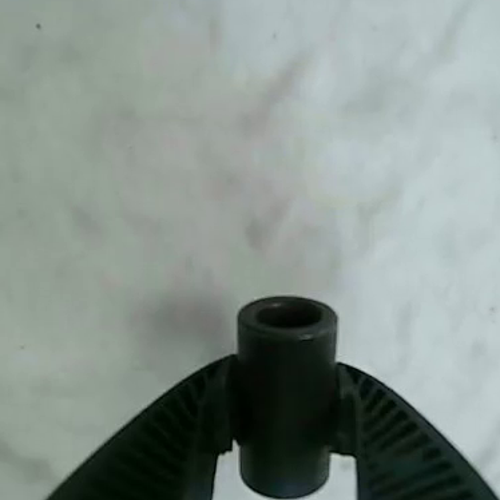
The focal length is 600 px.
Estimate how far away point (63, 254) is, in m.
0.138
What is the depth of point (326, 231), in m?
0.144
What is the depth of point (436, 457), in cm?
9.8
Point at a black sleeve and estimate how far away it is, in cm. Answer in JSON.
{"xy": [286, 357], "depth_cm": 11.3}
